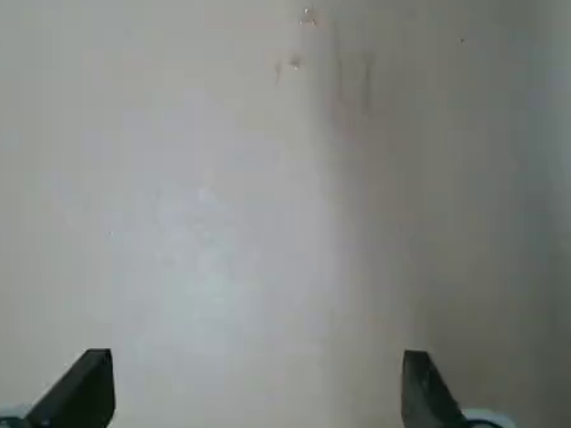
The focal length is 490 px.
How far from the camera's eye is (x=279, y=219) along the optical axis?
569 mm

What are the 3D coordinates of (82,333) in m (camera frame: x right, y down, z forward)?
(-0.242, 0.143, 0.590)

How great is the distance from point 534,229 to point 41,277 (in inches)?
22.91

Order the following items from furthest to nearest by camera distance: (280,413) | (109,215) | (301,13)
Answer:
(280,413) → (109,215) → (301,13)

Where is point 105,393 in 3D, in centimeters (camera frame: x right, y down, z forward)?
(-5.1, 5.1, 14.1)

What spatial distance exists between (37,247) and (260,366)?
0.297m

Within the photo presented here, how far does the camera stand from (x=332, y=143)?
0.556 m

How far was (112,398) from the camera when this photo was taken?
14.1cm

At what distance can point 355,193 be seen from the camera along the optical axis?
565mm

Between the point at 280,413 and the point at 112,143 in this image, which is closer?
the point at 112,143

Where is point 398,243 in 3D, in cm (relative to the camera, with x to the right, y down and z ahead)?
(13.1, 3.4, 57.4)

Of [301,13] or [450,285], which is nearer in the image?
[301,13]

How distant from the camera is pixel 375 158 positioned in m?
0.559

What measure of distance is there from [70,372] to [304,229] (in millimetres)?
455

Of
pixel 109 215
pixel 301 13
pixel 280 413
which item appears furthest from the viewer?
pixel 280 413

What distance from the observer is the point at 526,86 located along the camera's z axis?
1.791ft

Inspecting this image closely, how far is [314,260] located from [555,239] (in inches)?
11.15

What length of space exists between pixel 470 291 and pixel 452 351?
7.6 cm

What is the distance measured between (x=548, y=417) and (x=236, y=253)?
17.10 inches

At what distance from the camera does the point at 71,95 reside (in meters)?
0.544

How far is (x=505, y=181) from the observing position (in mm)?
563

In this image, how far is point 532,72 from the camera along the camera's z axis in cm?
54.3

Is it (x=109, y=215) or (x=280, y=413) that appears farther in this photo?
(x=280, y=413)
